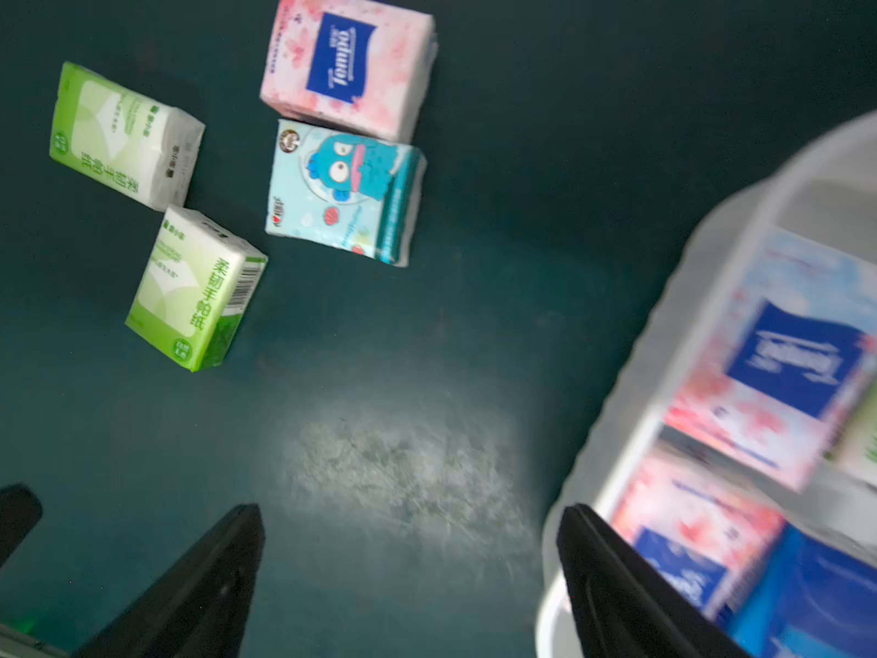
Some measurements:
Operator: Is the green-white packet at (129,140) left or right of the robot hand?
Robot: Looks like left.
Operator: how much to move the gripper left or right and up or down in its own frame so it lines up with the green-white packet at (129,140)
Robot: The gripper should go 6.1 in left and 3.2 in up.
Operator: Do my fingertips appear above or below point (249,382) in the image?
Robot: The fingertips appear below point (249,382) in the image.
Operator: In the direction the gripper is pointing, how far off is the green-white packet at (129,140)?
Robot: Around 6.4 in to go.
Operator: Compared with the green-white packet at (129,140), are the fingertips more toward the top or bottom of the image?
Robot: The fingertips are closer to the bottom edge than the green-white packet at (129,140).
